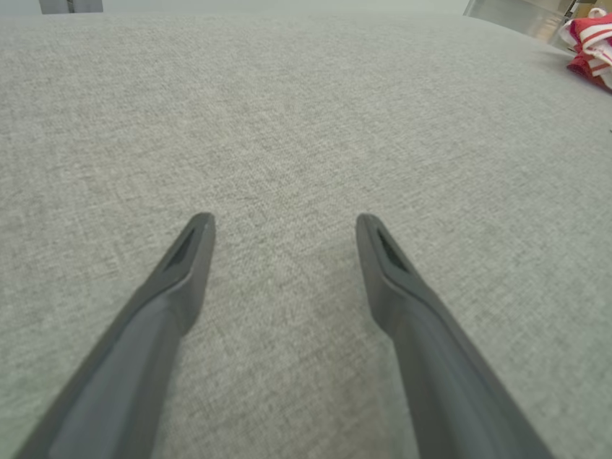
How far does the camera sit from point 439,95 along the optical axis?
0.677ft

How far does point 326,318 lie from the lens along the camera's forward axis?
0.089 metres

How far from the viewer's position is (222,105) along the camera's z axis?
0.482 feet

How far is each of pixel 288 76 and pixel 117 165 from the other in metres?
0.112

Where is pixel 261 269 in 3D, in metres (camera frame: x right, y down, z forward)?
(-0.011, 0.010, 0.093)

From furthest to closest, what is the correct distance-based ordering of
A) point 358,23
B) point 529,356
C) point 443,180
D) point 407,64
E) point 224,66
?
point 358,23, point 407,64, point 224,66, point 443,180, point 529,356

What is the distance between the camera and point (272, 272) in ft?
0.307

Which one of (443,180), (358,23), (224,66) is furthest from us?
(358,23)

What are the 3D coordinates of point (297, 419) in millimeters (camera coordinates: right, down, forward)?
(-2, 39, 75)

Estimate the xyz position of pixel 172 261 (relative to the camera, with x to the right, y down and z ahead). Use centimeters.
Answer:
(-3.1, 0.7, 8.0)

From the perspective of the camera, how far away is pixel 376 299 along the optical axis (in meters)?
0.086

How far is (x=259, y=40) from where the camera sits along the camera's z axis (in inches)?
8.22

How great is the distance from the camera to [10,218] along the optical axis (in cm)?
8.1

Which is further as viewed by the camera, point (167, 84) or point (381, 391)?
point (167, 84)

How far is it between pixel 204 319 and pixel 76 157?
2.60 inches

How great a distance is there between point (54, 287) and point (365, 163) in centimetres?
11.2

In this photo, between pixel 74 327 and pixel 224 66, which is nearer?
pixel 74 327

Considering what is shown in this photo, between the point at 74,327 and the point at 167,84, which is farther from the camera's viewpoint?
the point at 167,84

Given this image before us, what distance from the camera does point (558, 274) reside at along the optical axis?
12.3 cm

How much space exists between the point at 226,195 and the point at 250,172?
0.053 feet

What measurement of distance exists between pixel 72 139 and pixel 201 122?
4.7cm

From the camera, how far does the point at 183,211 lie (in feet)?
0.326
